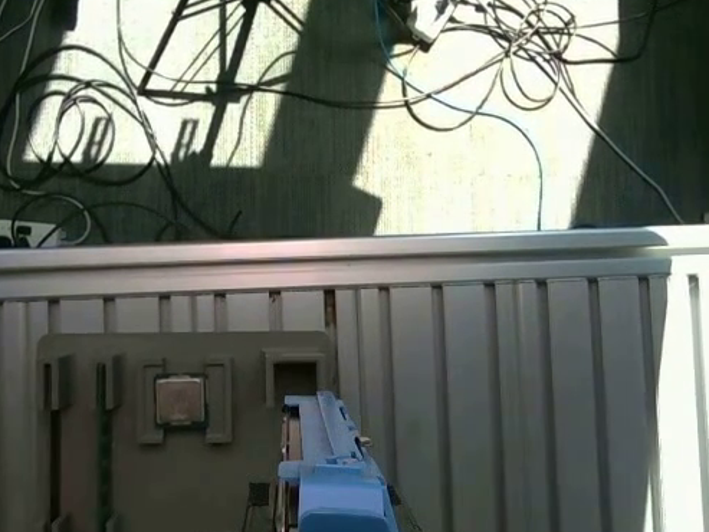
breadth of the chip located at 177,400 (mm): 33
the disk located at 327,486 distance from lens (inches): 4.8
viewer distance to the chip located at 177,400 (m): 0.389
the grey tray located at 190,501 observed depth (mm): 395
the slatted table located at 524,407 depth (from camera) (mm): 422
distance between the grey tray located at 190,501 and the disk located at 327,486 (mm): 304
